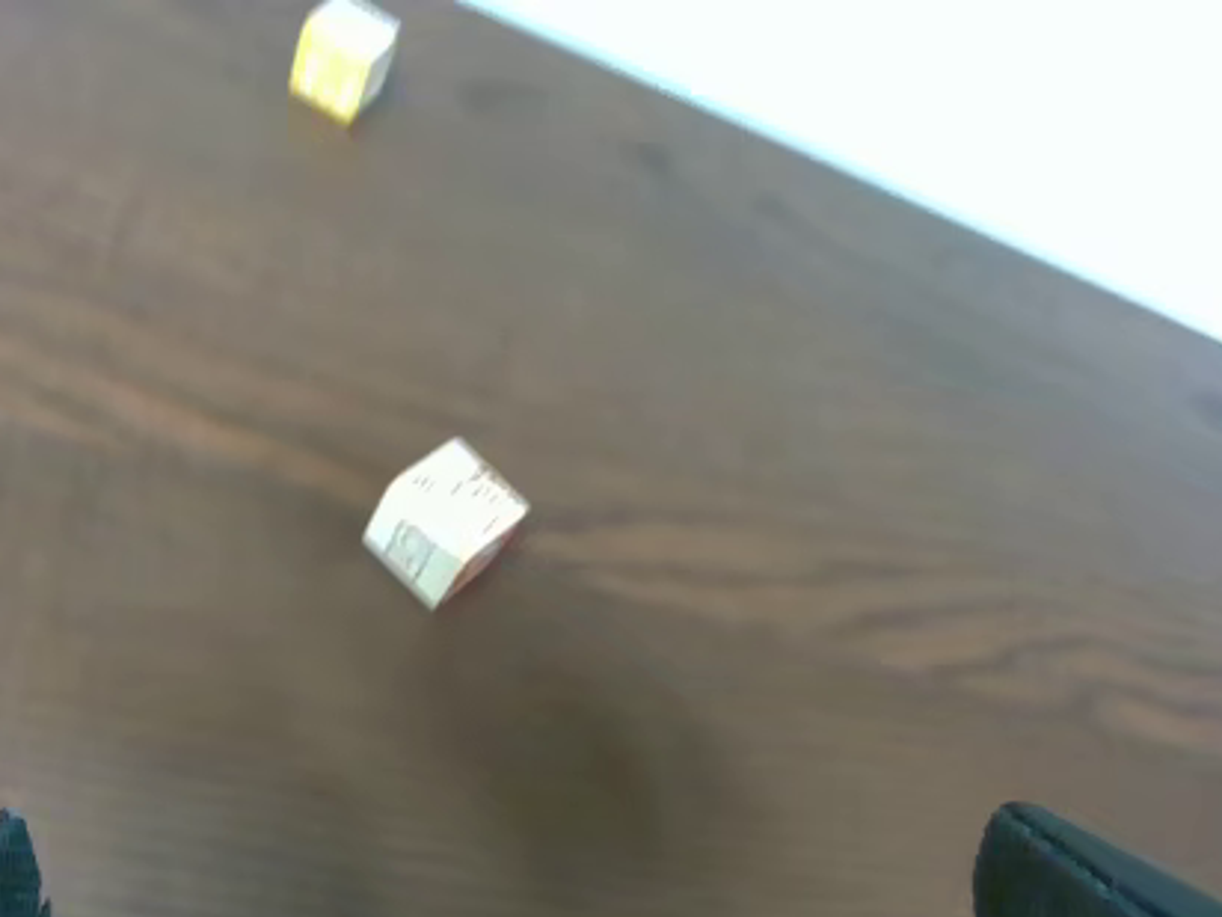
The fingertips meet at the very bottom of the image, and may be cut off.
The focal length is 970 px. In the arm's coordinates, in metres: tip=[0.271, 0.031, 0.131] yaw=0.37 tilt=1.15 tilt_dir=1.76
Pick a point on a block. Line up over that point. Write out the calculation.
Block: pixel (452, 508)
Going straight down, the gripper lands: below the image
Error right in the image ≈ 0.027 m
Error up in the image ≈ 0.140 m
Image right, in the arm's axes = (cos(yaw), sin(yaw)) = (cos(0.37), sin(0.37)) = (0.932, 0.362)
Image up, in the arm's axes = (-sin(yaw), cos(yaw)) = (-0.362, 0.932)
Move = error right × image right + error up × image up = 0.027 × (0.932, 0.362) + 0.140 × (-0.362, 0.932) = (-0.026, 0.140) m
New position = tip + move = (0.271, 0.031) + (-0.026, 0.140) = (0.245, 0.171) m
Distance to move = √((-0.026)² + 0.140²) = 0.142 m
Lined up before the move (within 0.02 m)? 0.142 ≥ 0.02, so no
